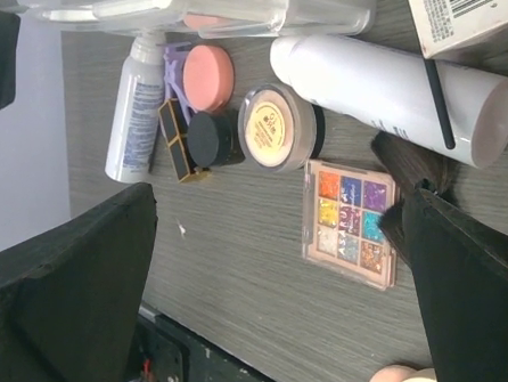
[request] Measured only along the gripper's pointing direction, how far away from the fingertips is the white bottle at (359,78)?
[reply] 4.3 in
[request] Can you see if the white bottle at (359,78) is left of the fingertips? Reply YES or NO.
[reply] NO
